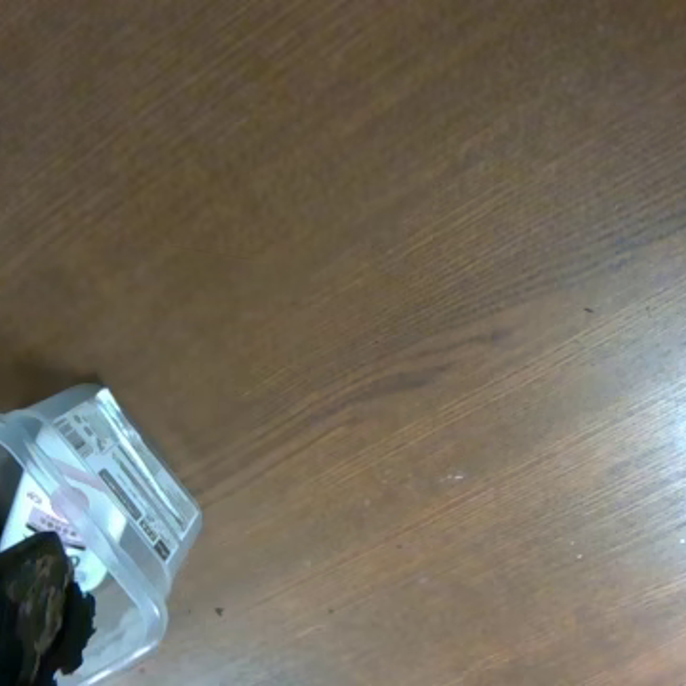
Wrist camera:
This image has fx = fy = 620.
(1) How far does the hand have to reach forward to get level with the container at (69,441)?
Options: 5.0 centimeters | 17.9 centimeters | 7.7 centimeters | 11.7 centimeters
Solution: 17.9 centimeters
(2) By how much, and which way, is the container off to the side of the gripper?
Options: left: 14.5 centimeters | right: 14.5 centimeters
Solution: left: 14.5 centimeters
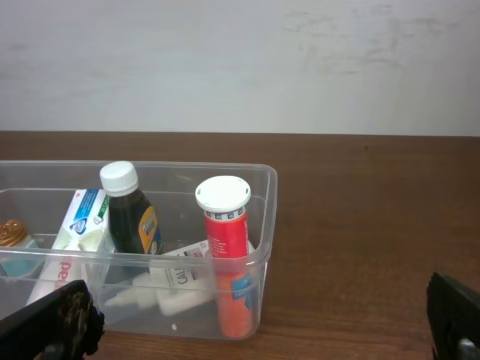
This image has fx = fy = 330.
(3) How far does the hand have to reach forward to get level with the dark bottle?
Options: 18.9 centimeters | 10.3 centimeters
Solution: 18.9 centimeters
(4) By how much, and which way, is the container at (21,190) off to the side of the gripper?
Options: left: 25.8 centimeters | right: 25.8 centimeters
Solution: left: 25.8 centimeters
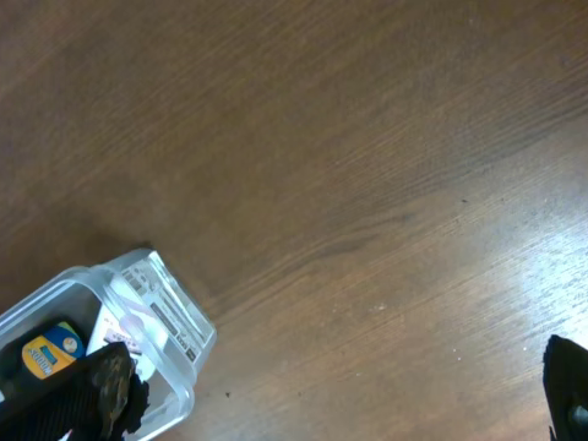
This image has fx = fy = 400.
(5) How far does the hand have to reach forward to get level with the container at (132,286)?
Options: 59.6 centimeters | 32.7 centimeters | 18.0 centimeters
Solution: 18.0 centimeters
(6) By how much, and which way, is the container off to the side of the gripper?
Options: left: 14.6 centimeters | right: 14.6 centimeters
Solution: left: 14.6 centimeters
